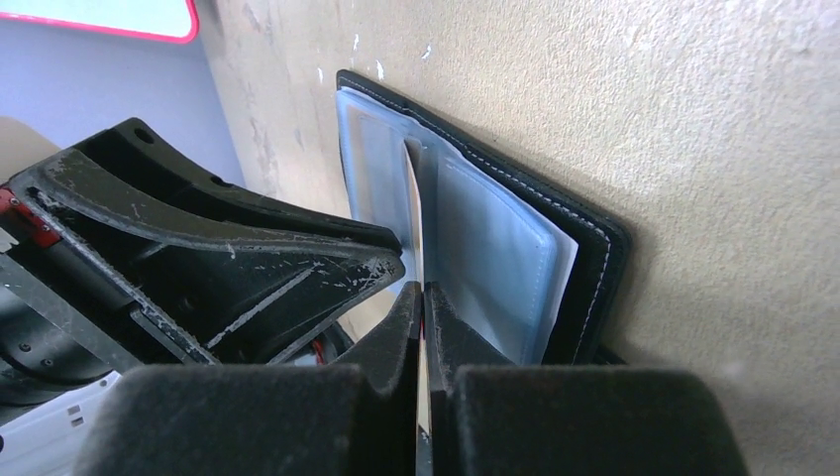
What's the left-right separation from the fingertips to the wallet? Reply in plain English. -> The sideways correction needed to align the end effector with the wallet is 2.6 cm right.
